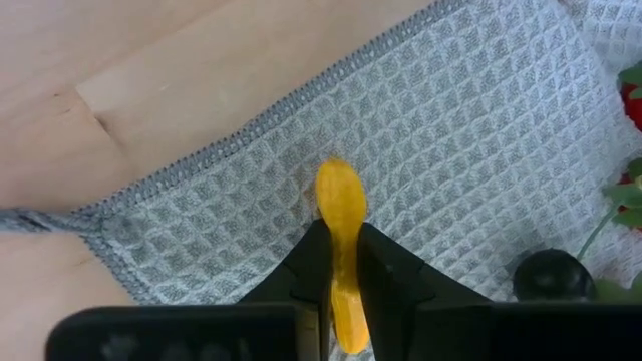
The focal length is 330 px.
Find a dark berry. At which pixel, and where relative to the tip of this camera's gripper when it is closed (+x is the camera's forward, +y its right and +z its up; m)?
[551,273], offset (0.005, 0.072, -0.015)

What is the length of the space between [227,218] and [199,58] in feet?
0.163

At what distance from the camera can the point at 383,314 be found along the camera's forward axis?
0.243 ft

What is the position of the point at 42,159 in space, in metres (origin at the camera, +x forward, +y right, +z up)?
(0.090, -0.077, 0.006)

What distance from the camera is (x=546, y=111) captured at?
0.395 ft

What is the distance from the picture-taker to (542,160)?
0.121 metres

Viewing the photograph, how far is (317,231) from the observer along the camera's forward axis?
0.096m

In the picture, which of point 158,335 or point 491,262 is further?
point 491,262

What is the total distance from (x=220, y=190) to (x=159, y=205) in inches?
0.70

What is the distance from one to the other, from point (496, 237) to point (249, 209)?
0.300ft

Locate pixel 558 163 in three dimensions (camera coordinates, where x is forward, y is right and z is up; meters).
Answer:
(0.123, 0.091, 0.006)

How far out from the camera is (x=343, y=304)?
0.323ft

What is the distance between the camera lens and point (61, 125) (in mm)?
91

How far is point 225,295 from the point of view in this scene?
10.2cm

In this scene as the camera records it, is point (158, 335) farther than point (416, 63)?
No

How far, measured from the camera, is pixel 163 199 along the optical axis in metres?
0.096

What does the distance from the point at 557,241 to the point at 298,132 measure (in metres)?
0.110
